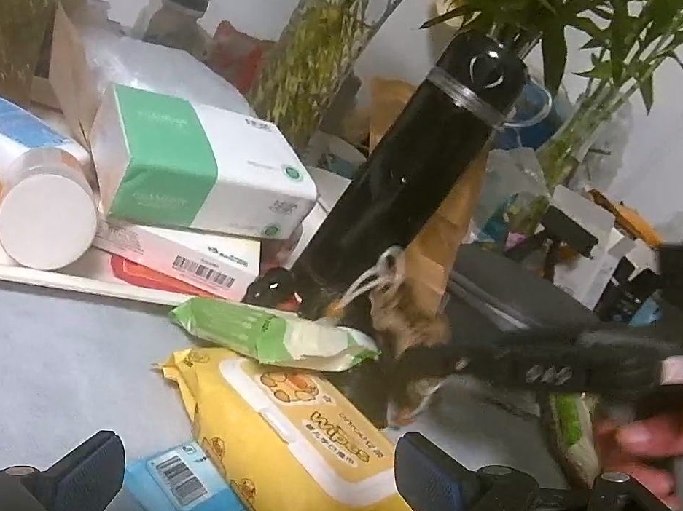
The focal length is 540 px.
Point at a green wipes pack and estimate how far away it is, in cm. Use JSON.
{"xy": [272, 333], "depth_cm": 24.2}
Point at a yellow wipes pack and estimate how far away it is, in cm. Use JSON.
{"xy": [301, 450], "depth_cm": 21.6}
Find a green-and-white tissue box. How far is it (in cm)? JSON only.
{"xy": [192, 167], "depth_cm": 29.7}
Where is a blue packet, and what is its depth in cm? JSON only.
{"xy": [199, 508], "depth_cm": 21.6}
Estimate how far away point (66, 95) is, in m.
0.33
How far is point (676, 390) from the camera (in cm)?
21.3
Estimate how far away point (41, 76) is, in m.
0.35
